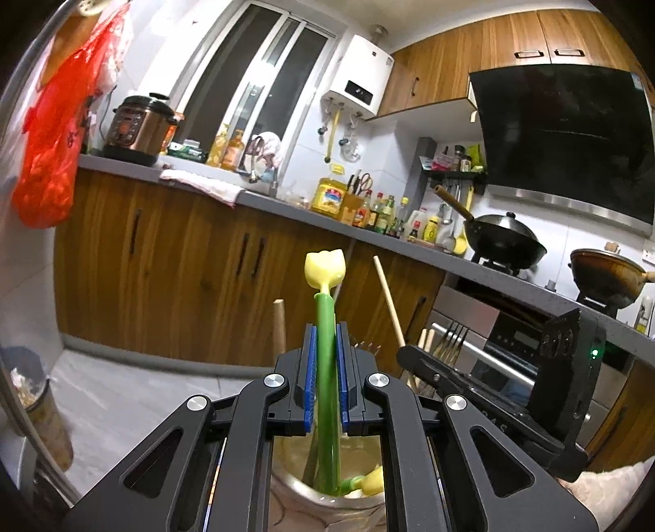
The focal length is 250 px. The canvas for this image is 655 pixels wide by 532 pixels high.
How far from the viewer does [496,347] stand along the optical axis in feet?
1.594

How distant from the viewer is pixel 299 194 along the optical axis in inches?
53.03

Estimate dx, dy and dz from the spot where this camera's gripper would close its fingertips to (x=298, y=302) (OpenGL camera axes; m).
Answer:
(-0.123, -0.098, -0.911)

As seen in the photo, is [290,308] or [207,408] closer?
[207,408]

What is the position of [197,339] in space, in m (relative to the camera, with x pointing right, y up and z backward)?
(-0.516, -0.273, -0.881)

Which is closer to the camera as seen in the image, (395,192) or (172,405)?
(172,405)

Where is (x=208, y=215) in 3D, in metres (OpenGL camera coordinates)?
(-0.407, 0.187, -0.778)

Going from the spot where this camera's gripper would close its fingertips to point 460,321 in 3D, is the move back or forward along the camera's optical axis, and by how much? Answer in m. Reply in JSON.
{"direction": "forward", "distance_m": 0.462}

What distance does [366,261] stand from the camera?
981 mm

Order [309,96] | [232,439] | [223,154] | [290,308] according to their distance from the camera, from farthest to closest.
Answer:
[309,96]
[223,154]
[290,308]
[232,439]

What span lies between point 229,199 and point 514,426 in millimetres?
856

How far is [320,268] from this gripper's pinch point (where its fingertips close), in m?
0.040

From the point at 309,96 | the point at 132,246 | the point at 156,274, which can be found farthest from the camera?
the point at 309,96

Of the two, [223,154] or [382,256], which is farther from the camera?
[223,154]

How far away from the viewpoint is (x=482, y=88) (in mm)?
769

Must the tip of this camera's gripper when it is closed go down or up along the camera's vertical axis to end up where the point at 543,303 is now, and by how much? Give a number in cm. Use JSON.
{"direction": "down", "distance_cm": 3.5}

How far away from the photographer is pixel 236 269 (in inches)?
34.67

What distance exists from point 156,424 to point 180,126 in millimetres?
1519

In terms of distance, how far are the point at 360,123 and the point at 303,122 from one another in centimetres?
40.0

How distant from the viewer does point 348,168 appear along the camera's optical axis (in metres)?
1.496

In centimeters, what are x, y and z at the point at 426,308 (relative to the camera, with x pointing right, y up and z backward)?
(29.0, -11.1, -69.4)

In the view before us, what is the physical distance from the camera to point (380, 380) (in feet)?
0.255

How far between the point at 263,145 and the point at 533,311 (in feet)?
4.125

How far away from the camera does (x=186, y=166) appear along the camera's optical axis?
1.118 m

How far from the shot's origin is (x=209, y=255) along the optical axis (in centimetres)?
82.0

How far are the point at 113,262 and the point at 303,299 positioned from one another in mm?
781

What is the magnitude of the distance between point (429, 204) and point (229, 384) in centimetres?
147.2
